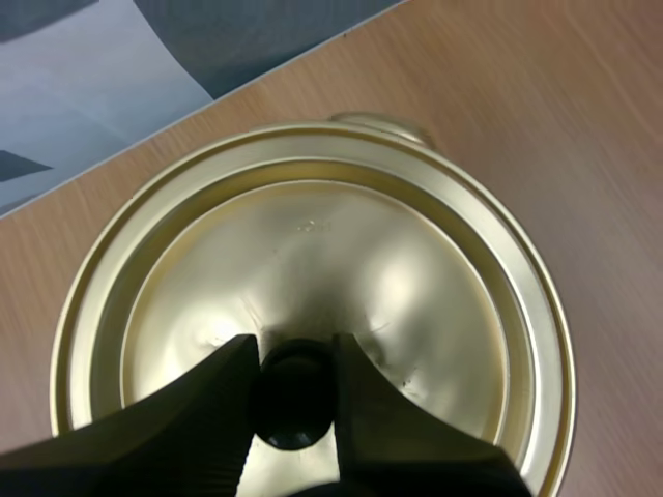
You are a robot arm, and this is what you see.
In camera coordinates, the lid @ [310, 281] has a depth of fourteen centimetres.
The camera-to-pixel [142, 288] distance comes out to fourteen centimetres.
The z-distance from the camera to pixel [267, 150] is fourteen centimetres.
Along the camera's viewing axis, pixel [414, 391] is fourteen centimetres out.
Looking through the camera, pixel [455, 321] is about fourteen centimetres away.
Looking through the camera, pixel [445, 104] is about twenty-four centimetres away.
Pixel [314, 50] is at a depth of twenty-five centimetres.
